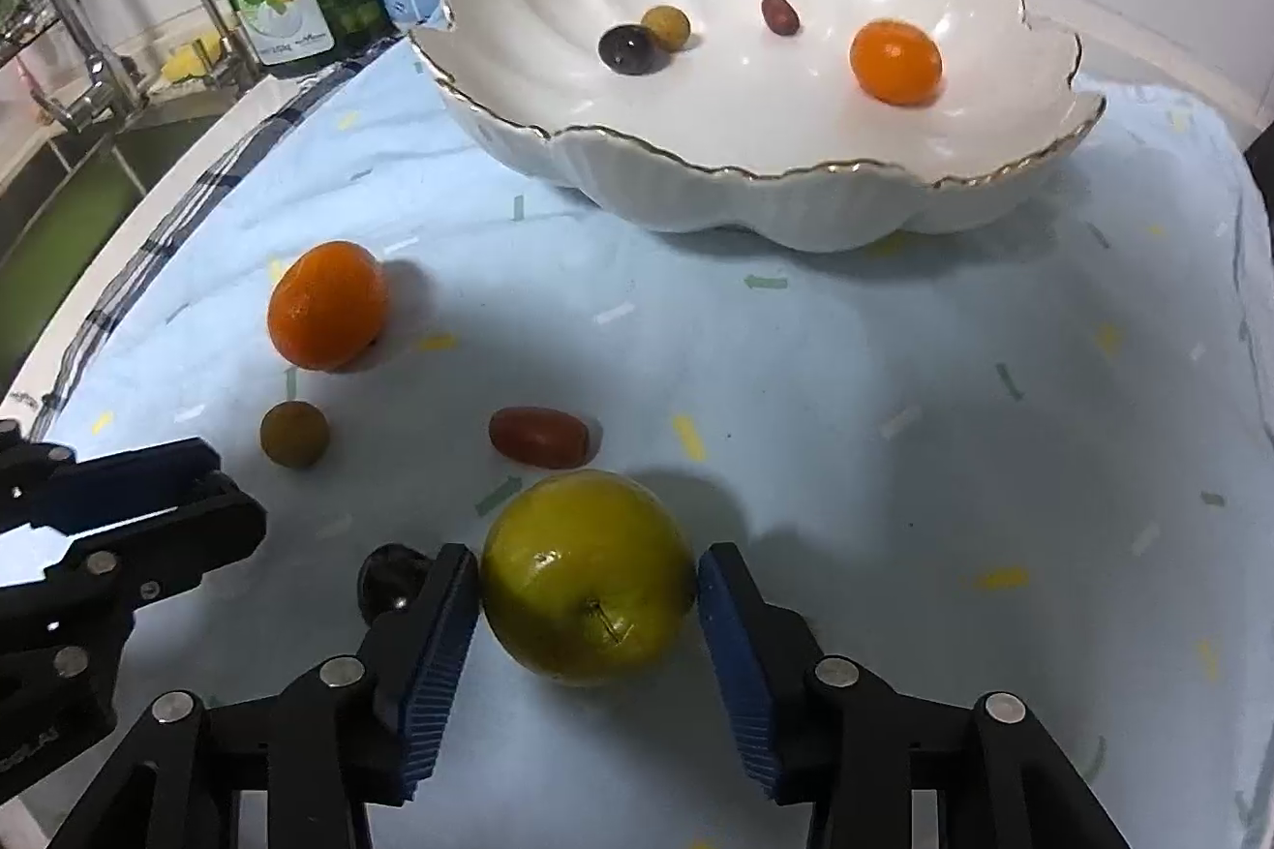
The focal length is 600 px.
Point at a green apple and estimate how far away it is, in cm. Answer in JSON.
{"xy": [588, 562], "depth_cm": 10.7}
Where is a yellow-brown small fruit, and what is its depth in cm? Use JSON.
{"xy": [291, 436], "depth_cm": 17.2}
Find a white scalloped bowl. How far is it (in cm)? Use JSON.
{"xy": [754, 131], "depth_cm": 22.9}
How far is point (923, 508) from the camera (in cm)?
14.2
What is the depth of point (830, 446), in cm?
15.7
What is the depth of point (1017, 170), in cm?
11.7
